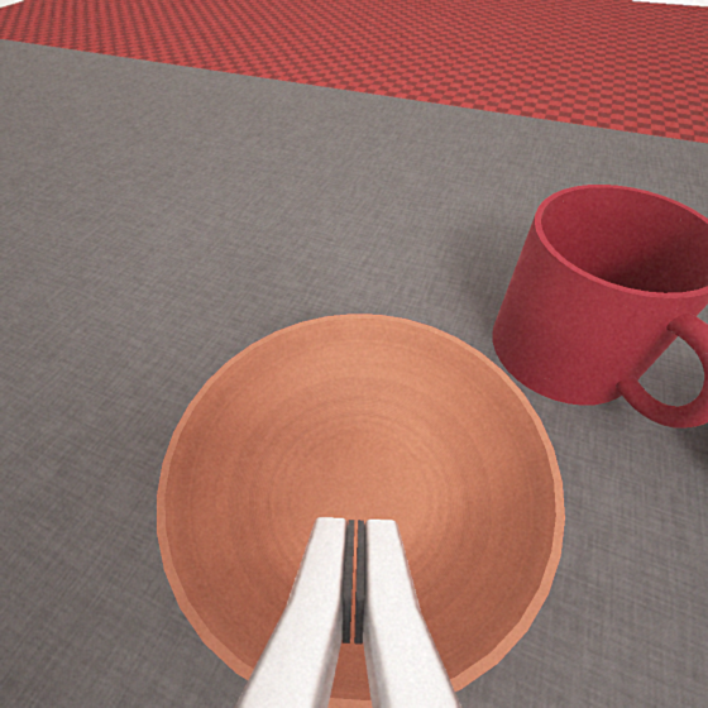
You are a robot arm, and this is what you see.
Q: I need to know which is nearer the camera, the spot at column 202, row 196 or the bowl seen at column 362, row 457.
A: the bowl seen at column 362, row 457
Q: camera to the spot at column 626, row 368 longer than camera to the spot at column 97, row 689? True or false?
A: true
Q: Would you say the spot at column 588, row 250 sits under 50 centimeters away from the camera? True or false?
A: true
Q: Can you see whether the mug seen at column 601, row 321 or the spot at column 410, row 205 is farther from the camera?
A: the spot at column 410, row 205
Q: How far do you reckon the bowl seen at column 362, row 457 is from the mug seen at column 601, row 321? In cm, please. A rough figure will do.
A: 13 centimeters
